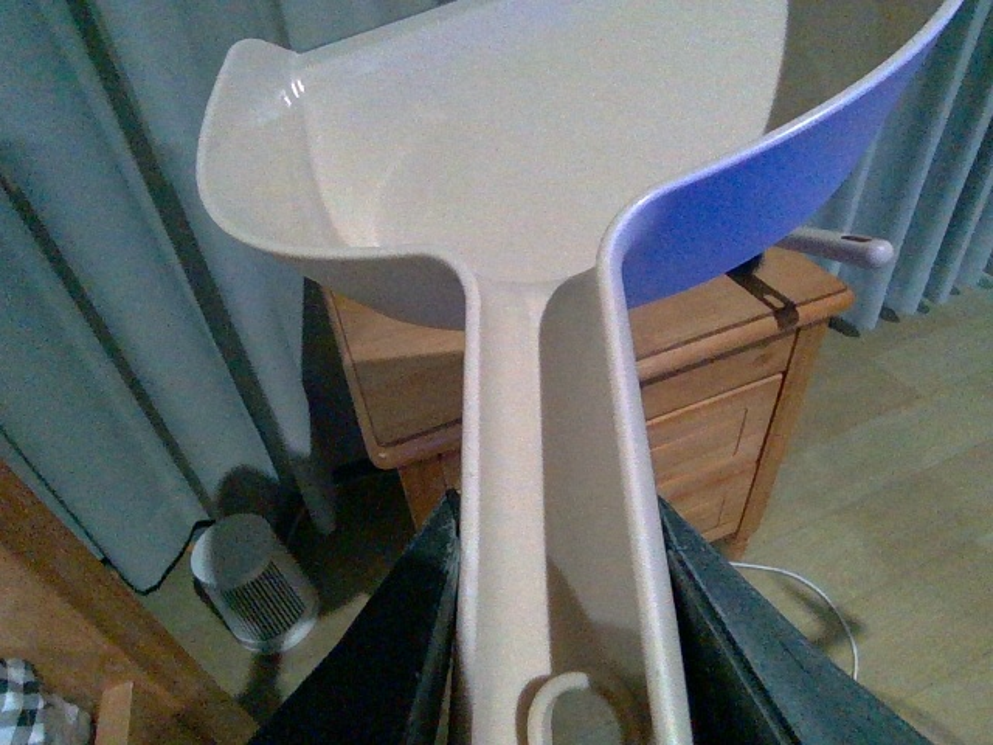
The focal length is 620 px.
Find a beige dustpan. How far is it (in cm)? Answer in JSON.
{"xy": [512, 171], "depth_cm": 21.8}
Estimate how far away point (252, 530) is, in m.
0.861
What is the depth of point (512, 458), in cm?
9.9
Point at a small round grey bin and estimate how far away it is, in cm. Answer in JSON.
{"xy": [249, 567], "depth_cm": 81.9}
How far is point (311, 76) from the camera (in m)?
0.253
